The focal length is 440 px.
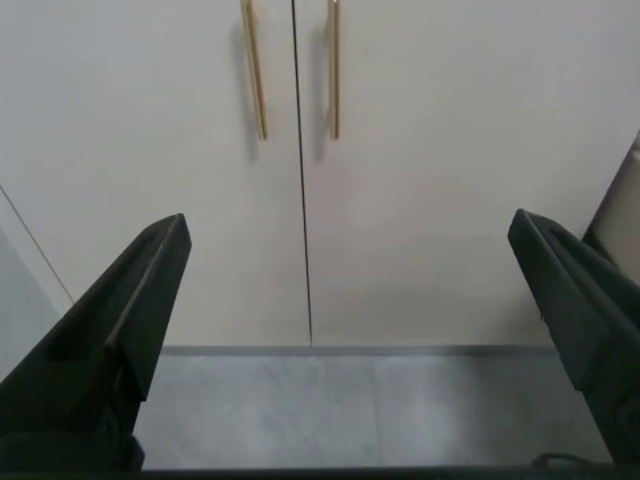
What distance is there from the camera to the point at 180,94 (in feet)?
1.63

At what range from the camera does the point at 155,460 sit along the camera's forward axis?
79.7 centimetres

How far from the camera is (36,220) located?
2.040ft

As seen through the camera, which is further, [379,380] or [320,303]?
[379,380]

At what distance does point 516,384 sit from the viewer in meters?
0.90

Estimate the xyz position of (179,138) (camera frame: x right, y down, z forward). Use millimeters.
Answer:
(-172, -125, 534)

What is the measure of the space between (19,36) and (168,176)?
0.21m

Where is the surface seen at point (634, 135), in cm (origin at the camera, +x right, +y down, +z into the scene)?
(39.0, -13.0, 53.6)

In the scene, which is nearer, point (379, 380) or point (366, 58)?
point (366, 58)

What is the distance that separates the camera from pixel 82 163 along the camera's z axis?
559 millimetres

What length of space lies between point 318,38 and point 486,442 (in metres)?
0.77

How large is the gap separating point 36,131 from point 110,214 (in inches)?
5.44

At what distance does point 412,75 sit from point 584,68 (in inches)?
7.49

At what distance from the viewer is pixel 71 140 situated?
1.760 ft

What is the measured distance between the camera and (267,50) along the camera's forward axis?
0.47 metres

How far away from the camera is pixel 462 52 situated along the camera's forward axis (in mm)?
467

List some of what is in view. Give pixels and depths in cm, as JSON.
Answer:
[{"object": "cabinet doors", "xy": [295, 160], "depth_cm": 56.0}]

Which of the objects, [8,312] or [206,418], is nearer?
[8,312]
